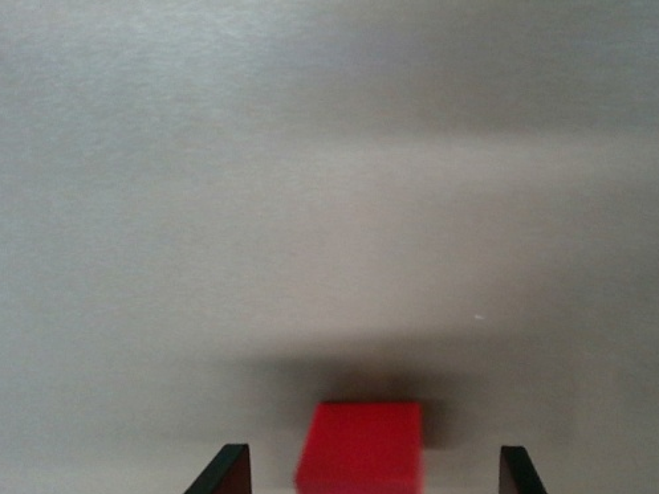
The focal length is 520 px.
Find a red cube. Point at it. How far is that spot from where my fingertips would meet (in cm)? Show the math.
Where the fingertips would meet: at (374, 485), depth ≈ 16.4 cm
Red cube: at (359, 474), depth ≈ 14.5 cm
Ahead = object depth − fingertip depth = 14.5 − 16.4 = -1.9 cm
Right of the fingertips ≈ -0.3 cm
Down from the fingertips ≈ -1.1 cm
Distance = √(ahead² + right² + down²) = √((-1.9)² + (-0.3)² + (-1.1)²) = 2.2 cm
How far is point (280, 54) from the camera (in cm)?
12.8
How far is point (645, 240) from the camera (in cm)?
14.2
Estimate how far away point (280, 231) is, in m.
0.15
